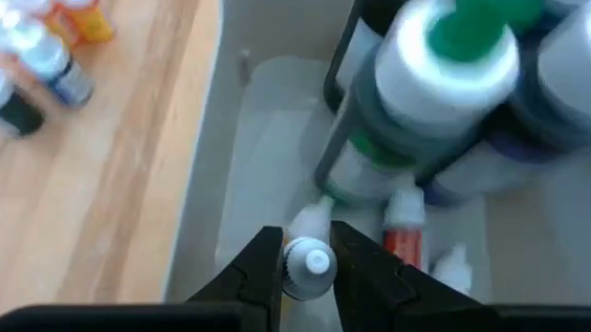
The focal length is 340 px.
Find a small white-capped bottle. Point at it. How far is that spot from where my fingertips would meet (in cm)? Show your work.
Where the fingertips would meet: at (305, 233), depth ≈ 10.9 cm
Small white-capped bottle: at (46, 58), depth ≈ 14.4 cm
Ahead = object depth - fingertip depth = 14.4 - 10.9 = 3.5 cm
Right of the fingertips ≈ -10.8 cm
Down from the fingertips ≈ -6.9 cm
Total distance = sqrt(ahead^2 + right^2 + down^2) = sqrt(3.5^2 + (-10.8)^2 + (-6.9)^2) = 13.3 cm
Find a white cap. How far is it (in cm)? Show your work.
Position in the image: (309, 258)
Edge pixels: (309, 238), (309, 300)
Size in the image = 300 - 238 = 62 px
Real size ≈ 1.6 cm
Depth = focal length * real size / size in the image = 340 * 1.6 / 62 = 8.8 cm
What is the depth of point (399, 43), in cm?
6.7
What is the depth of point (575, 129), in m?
0.08
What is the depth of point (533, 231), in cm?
13.4
